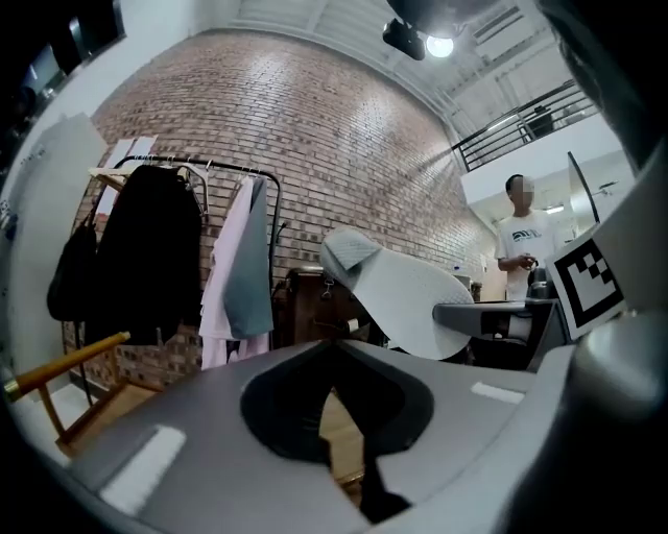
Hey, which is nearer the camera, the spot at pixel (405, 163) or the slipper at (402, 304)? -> The slipper at (402, 304).
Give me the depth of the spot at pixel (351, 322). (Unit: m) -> ~0.482 m.
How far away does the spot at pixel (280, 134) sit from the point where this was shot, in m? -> ~0.955 m.
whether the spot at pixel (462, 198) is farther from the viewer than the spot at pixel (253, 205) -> Yes.
